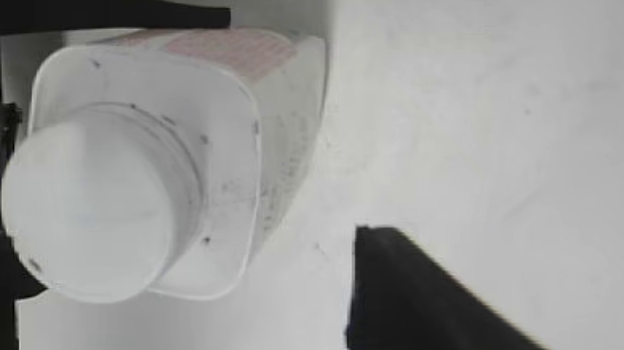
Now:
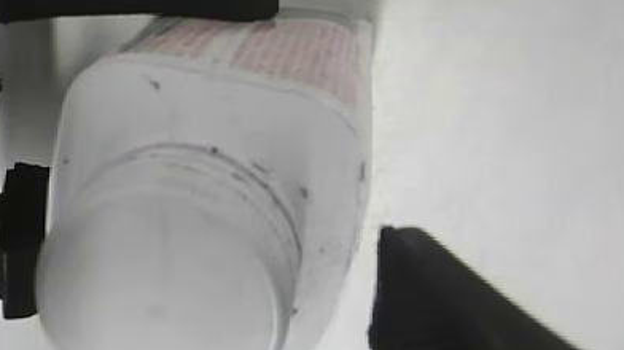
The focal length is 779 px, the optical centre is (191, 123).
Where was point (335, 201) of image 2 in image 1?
[233, 148]
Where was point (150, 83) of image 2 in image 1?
[93, 63]
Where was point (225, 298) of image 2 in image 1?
[128, 202]
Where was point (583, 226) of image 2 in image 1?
[533, 223]
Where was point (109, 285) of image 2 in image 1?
[47, 198]
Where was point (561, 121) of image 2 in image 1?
[498, 126]
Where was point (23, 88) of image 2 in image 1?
hidden
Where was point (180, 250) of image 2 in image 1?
[95, 167]
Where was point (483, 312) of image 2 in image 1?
on the gripper
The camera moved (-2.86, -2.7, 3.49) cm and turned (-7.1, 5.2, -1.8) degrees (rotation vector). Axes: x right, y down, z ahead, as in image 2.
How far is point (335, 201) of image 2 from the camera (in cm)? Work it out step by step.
Same point in image 1: (233, 148)
Lens distortion: small
Corrected for the turn = (233, 148) rotated by (7.1, -5.2, 1.8) degrees = (163, 51)
Disparity in x = 163 - 335 = -172 px
Pixels from centre = 163 - 191 = -28 px
Depth = (focal length · move right - pixels from centre · move ahead) / disparity = (779 · (-2.86) - (-28) · 3.49) / (-172) = (-2227.94 - (-97.72)) / (-172) = -2130.22 / (-172) = 12.4 cm
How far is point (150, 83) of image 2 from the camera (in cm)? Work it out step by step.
Same point in image 1: (93, 63)
Lens distortion: small
Corrected for the turn = (93, 63) rotated by (7.1, -5.2, 1.8) degrees = (21, -42)
Disparity in x = 21 - 150 = -129 px
Pixels from centre = 21 - 191 = -170 px
Depth = (focal length · move right - pixels from centre · move ahead) / disparity = (779 · (-2.86) - (-170) · 3.49) / (-129) = (-2227.94 - (-593.3)) / (-129) = -1634.64 / (-129) = 12.7 cm
